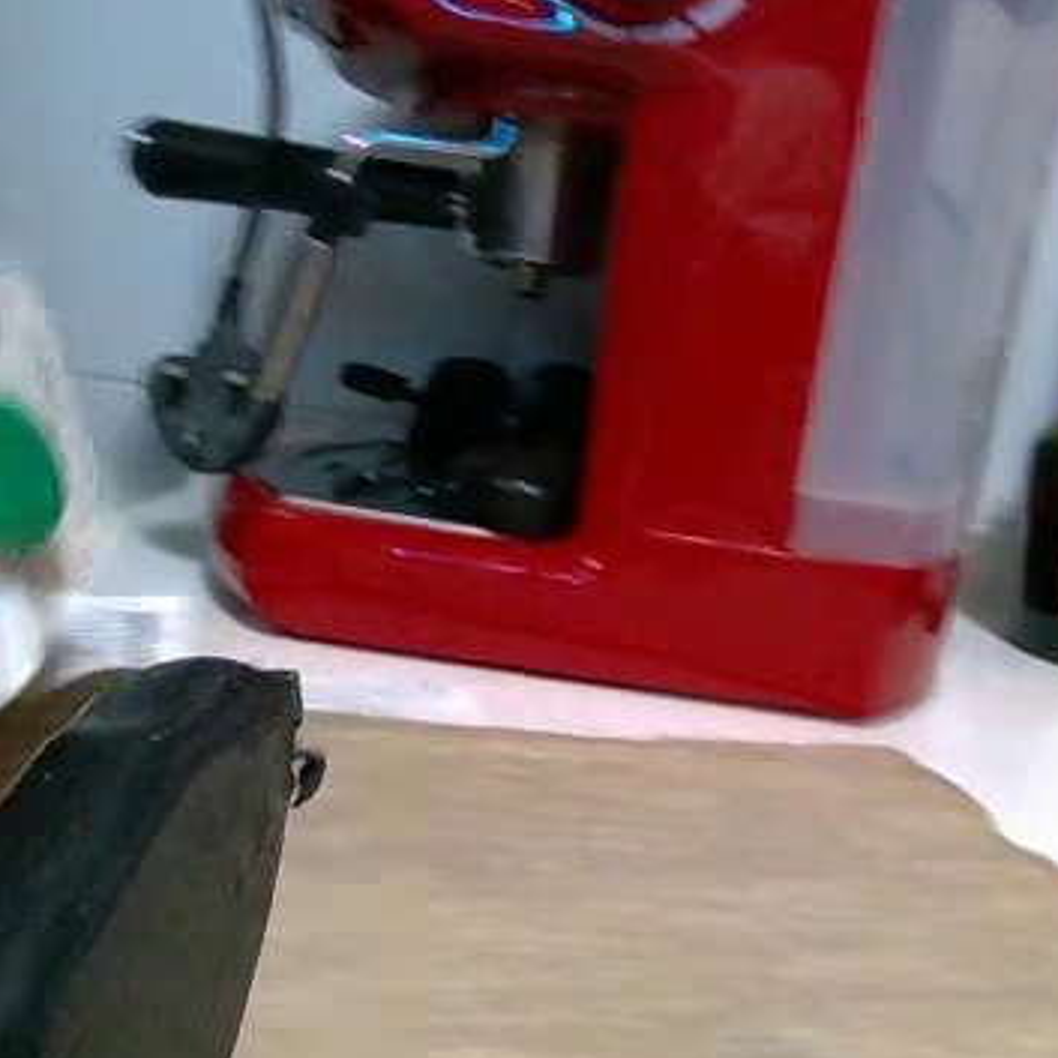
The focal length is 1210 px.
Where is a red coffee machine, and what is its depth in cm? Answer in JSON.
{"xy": [669, 88], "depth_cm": 34.9}
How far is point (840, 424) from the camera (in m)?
0.368
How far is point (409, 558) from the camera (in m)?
0.383
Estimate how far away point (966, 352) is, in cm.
37.5
